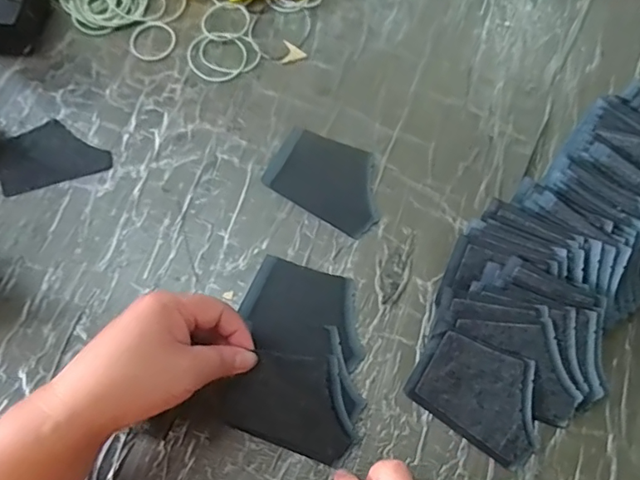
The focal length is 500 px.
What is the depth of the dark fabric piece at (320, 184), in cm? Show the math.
Opposite edges: (271, 159), (377, 222)
True size ≈ 10.8 cm
Size in the image = √((377 - 271)² + (222 - 159)²) = 123 px
Depth = focal length × true size / size in the image = 500 × 10.8 / 123 = 43.9 cm
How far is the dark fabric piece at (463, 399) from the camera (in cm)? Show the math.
Opposite edges: (416, 366), (533, 449)
True size ≈ 10.7 cm
Size in the image = √((533 - 416)² + (449 - 366)²) = 143 px
Depth = focal length × true size / size in the image = 500 × 10.7 / 143 = 37.4 cm
